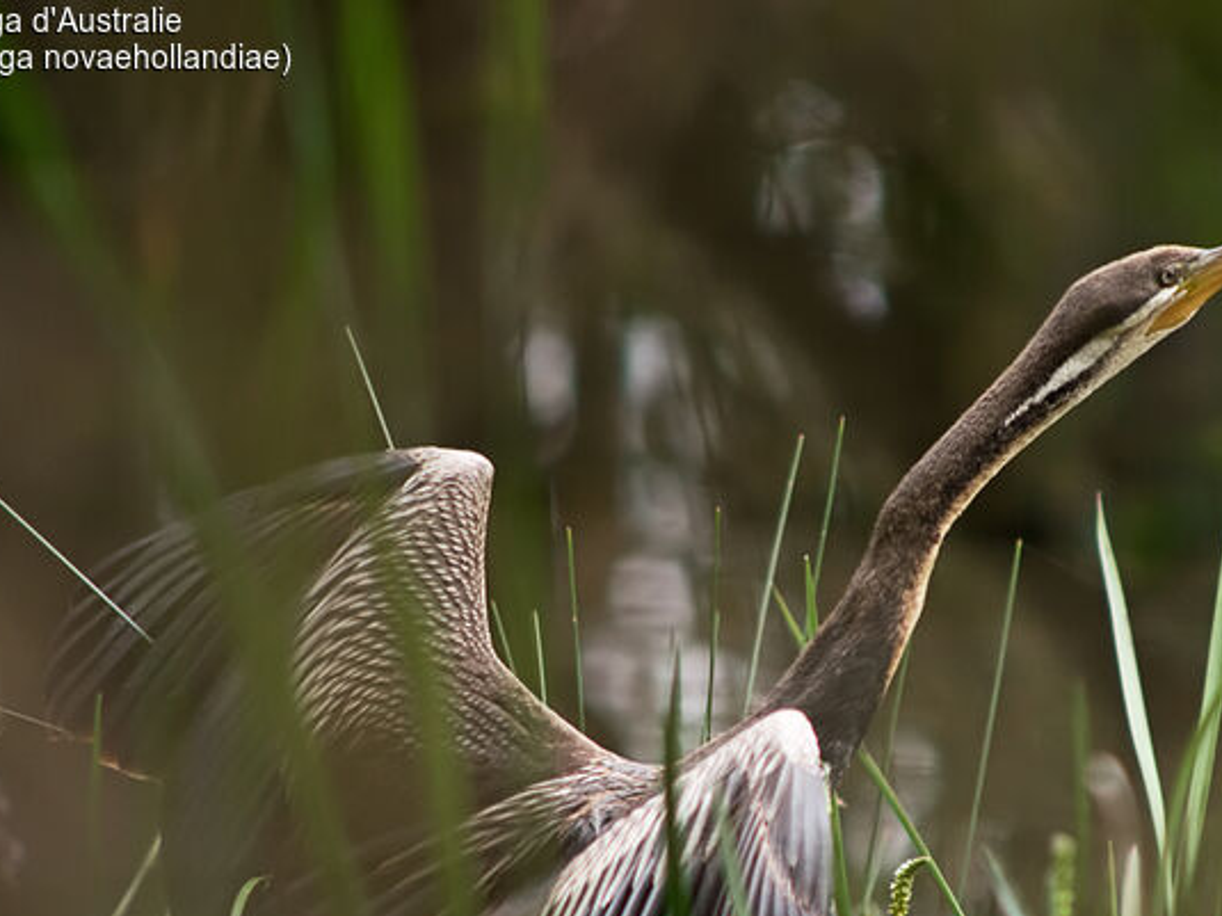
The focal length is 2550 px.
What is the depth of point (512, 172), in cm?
49.8
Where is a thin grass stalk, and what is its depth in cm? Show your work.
Position in the image: (1136, 702)
Opposite edges: (1099, 501), (1172, 912)
Size in the image = √((1172 − 1099)² + (912 − 501)²) = 417 px
Actual size ≈ 12.9 cm
Distance from the camera = focal length × actual size ÷ size in the image = 2550 × 12.9 ÷ 417 = 78.9 cm
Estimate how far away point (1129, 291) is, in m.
1.035
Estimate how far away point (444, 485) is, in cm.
112.6
